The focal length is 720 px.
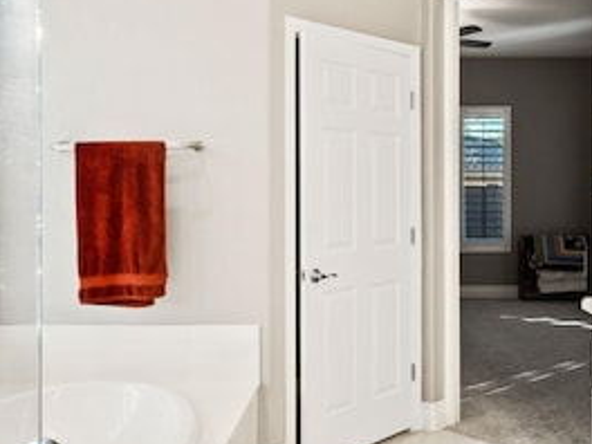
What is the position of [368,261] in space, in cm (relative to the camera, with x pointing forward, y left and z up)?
(340, -35, -18)

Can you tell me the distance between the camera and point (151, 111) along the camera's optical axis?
3.12 m

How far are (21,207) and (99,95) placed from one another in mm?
1710

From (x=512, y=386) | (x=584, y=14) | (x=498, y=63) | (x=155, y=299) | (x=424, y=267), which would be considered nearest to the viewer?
(x=155, y=299)

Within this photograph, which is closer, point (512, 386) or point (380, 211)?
point (380, 211)

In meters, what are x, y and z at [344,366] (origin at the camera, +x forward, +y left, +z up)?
(3.32, -0.23, -0.66)

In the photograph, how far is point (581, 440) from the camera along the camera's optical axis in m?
3.39

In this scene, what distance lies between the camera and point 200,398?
9.57 feet

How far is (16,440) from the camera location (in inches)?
57.6

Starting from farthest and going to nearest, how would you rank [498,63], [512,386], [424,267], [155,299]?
1. [498,63]
2. [512,386]
3. [424,267]
4. [155,299]

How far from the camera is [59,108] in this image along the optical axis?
315 cm

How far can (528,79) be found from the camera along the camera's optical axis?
7.82 meters

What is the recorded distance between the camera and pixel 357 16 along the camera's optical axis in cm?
337

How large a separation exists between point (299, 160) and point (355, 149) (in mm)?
323

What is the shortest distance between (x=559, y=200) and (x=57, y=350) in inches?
242

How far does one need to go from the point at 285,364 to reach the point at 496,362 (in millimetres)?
2375

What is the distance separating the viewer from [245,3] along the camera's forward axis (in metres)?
3.05

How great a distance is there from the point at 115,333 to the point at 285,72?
132 cm

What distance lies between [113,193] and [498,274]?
5.80 meters

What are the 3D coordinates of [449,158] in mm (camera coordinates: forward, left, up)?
(3652, -798, 330)

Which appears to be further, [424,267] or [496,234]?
[496,234]

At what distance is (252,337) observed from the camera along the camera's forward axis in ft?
10.1

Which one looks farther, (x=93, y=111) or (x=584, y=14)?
(x=584, y=14)
